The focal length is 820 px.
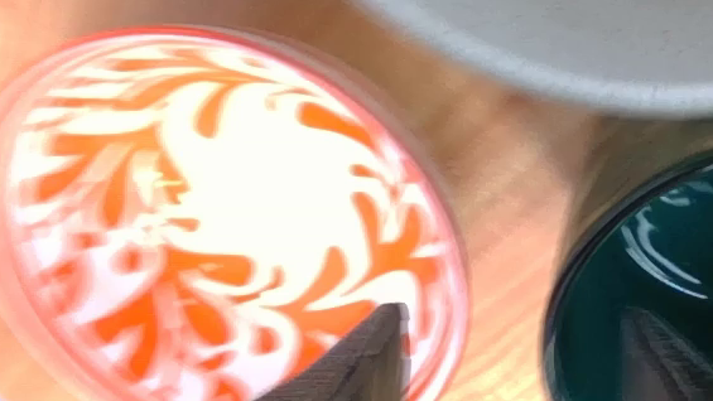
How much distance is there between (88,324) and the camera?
0.748ft

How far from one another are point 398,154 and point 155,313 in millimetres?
99

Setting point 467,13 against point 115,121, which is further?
point 115,121

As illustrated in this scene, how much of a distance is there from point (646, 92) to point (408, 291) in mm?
149

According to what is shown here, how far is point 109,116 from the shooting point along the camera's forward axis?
0.212 metres

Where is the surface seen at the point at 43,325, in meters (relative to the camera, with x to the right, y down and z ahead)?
(-0.076, 0.032, 0.221)

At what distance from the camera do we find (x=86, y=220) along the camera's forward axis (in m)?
0.227

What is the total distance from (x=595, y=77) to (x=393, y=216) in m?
0.145

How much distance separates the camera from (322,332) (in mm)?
238

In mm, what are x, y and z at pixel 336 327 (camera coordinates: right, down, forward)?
(-5, 36, 236)

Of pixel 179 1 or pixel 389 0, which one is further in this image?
pixel 179 1

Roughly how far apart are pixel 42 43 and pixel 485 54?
202mm

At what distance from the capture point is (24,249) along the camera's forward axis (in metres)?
0.216

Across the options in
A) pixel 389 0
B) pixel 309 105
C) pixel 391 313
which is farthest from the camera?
pixel 309 105

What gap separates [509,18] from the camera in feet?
0.285

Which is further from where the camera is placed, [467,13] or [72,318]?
[72,318]

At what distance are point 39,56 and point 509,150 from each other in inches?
5.37

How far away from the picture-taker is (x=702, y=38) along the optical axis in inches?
3.31

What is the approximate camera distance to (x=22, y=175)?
20.7 centimetres

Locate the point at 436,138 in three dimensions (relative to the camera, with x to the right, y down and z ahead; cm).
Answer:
(2.3, -1.7, 22.8)

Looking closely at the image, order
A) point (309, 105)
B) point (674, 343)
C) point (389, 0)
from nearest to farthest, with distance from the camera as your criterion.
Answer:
point (389, 0)
point (674, 343)
point (309, 105)

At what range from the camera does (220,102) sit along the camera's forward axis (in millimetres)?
221

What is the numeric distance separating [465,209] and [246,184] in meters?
0.061
